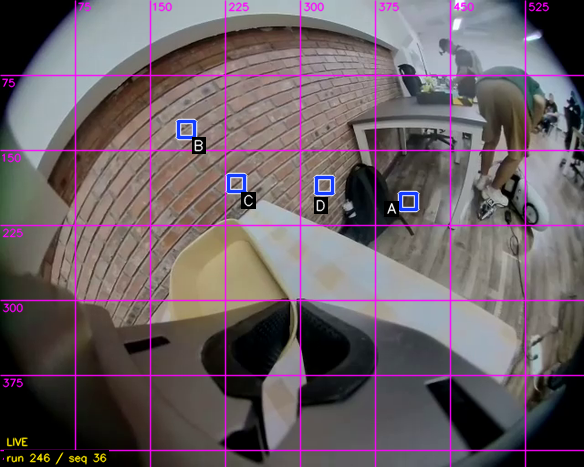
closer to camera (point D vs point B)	Point B.
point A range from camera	1.015 meters.
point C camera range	0.539 meters.
